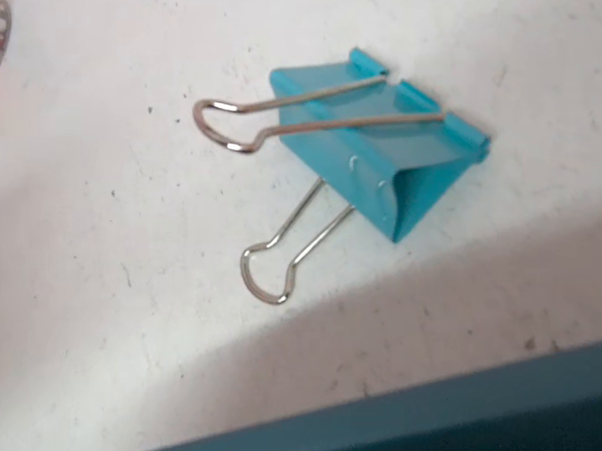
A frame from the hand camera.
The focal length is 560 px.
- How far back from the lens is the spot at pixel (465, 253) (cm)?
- 14.8cm
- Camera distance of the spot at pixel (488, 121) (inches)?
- 6.2in
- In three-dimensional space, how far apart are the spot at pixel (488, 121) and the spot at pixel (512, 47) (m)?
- 0.021m
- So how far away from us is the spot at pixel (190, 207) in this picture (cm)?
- 19.3cm
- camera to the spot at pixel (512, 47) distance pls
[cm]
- 16.3cm
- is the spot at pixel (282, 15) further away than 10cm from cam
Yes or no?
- yes
